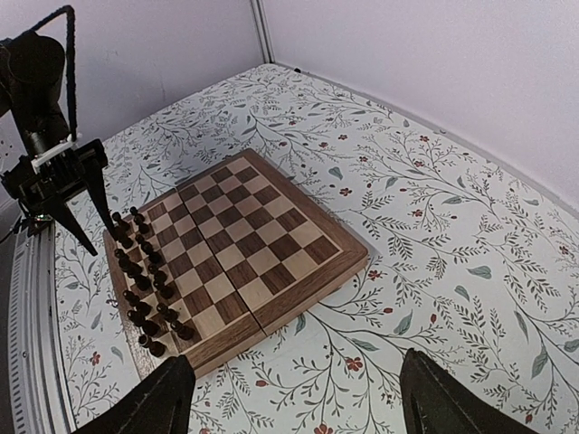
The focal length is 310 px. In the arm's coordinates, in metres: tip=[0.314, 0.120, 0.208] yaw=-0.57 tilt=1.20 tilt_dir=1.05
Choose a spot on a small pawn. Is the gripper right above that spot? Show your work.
Small pawn: pixel (184, 332)
Spot straight below the gripper: (326, 421)
Offset right in the picture ≈ -0.137 m
Offset up in the picture ≈ 0.087 m
Picture right, in the arm's axes = (cos(yaw), sin(yaw)) = (cos(-0.57), sin(-0.57)) = (0.842, -0.540)
Picture up, in the arm's axes = (-sin(yaw), cos(yaw)) = (0.540, 0.842)
Move = offset right × picture right + offset up × picture up = -0.137 × (0.842, -0.540) + 0.087 × (0.540, 0.842) = (-0.068, 0.147) m
New position = tip + move = (0.314, 0.120) + (-0.068, 0.147) = (0.246, 0.267) m
Length of the move = √((-0.068)² + 0.147²) = 0.162 m
Lined up (within 0.02 m)? 0.162 ≥ 0.02, so no
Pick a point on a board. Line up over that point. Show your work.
Board: pixel (250, 249)
Spot straight below the gripper: (326, 421)
Offset right in the picture ≈ -0.075 m
Offset up in the picture ≈ 0.195 m
Picture right, in the arm's axes = (cos(yaw), sin(yaw)) = (cos(-0.57), sin(-0.57)) = (0.842, -0.540)
Picture up, in the arm's axes = (-sin(yaw), cos(yaw)) = (0.540, 0.842)
Move = offset right × picture right + offset up × picture up = -0.075 × (0.842, -0.540) + 0.195 × (0.540, 0.842) = (0.042, 0.205) m
New position = tip + move = (0.314, 0.120) + (0.042, 0.205) = (0.356, 0.325) m
Length of the move = √(0.042² + 0.205²) = 0.209 m
Lined up before moving (within 0.02 m)? 0.209 ≥ 0.02, so no
